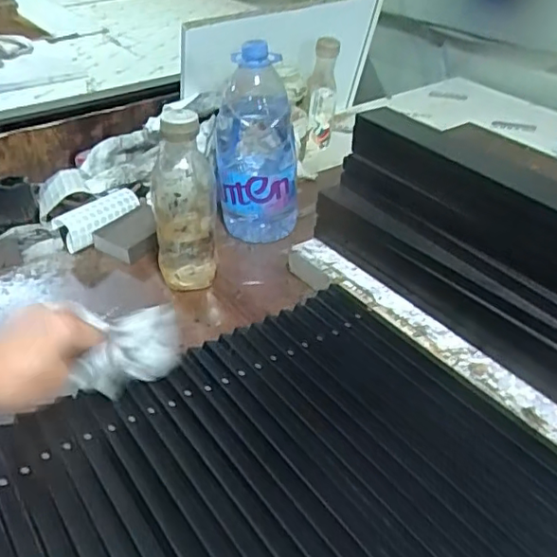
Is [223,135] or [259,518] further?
[223,135]

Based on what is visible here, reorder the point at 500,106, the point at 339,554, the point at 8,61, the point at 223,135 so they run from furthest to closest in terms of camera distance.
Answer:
the point at 8,61 > the point at 500,106 > the point at 223,135 > the point at 339,554

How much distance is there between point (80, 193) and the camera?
2.713 feet

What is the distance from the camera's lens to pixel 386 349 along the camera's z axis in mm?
564

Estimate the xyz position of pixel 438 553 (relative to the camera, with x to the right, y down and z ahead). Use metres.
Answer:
(0.111, 0.191, 0.406)

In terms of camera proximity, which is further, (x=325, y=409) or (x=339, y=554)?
(x=325, y=409)

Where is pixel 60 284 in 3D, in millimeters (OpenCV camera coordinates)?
(-273, 8, 731)

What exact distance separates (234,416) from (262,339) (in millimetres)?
100

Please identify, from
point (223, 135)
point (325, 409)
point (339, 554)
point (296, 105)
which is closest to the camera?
point (339, 554)

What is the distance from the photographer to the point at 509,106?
1.171m

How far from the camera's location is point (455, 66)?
1306 millimetres

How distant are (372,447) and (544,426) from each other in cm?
14.6

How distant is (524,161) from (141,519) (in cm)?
81.7

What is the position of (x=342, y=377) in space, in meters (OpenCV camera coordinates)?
(0.058, 0.091, 0.535)

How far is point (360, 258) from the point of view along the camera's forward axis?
674 mm

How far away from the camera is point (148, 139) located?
2.945ft

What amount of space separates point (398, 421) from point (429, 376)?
62 mm

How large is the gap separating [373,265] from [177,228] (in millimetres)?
225

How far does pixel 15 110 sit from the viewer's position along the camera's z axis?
1.279m

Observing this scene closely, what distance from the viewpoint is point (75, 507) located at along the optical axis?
1.441 feet

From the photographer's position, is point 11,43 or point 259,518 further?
point 11,43

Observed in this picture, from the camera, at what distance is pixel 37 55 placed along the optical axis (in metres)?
1.567

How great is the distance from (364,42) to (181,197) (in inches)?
23.27
